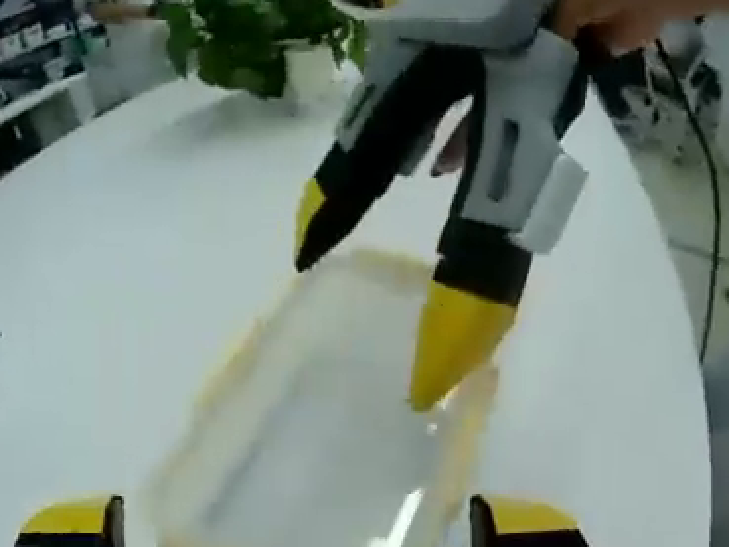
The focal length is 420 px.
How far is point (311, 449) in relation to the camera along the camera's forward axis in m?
0.22

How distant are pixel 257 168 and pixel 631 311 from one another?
43.2cm

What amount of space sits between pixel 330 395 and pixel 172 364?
0.11m

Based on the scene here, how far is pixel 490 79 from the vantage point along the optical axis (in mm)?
122

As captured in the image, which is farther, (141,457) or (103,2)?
(103,2)

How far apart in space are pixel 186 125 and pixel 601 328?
0.71 meters

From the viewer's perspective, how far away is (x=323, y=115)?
0.64 meters

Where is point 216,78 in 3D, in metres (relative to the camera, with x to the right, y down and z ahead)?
(-0.242, -0.343, 0.636)

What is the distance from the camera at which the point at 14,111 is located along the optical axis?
6.090 ft

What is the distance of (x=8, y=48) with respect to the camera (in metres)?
2.68

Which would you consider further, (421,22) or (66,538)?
(421,22)

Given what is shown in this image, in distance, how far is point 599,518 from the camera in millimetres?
173

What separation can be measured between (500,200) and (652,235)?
1.194 feet

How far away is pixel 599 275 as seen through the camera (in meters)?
0.32

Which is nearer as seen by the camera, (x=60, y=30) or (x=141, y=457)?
(x=141, y=457)

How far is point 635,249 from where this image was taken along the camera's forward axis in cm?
34.9

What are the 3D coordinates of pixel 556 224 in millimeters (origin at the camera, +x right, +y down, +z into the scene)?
(59, -16, 118)

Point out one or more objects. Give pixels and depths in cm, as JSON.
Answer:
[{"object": "container", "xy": [315, 472], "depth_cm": 20.5}, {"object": "plant", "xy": [253, 24], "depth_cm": 51.3}, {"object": "white table", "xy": [8, 324], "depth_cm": 29.6}]
